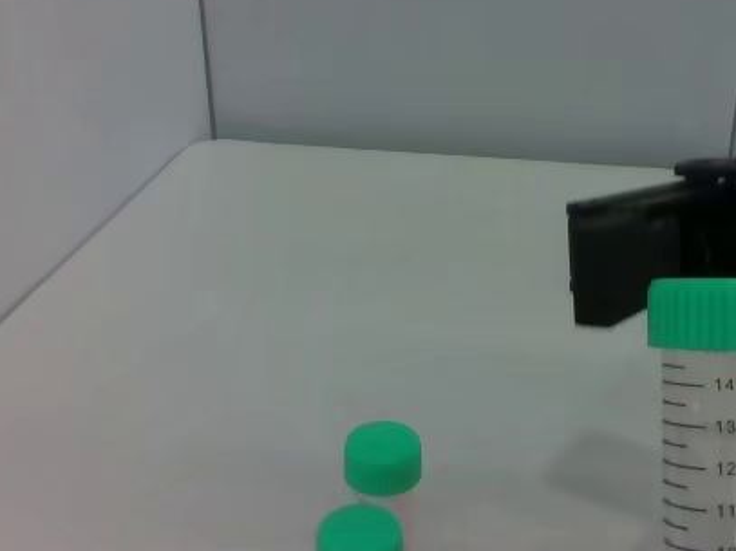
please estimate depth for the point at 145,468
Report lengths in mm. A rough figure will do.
484 mm

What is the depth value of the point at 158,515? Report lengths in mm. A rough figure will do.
456 mm

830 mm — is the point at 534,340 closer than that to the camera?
yes

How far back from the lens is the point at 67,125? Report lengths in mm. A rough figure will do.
641 mm

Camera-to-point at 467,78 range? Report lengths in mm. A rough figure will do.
800 mm

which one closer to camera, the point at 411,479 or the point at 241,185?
the point at 411,479

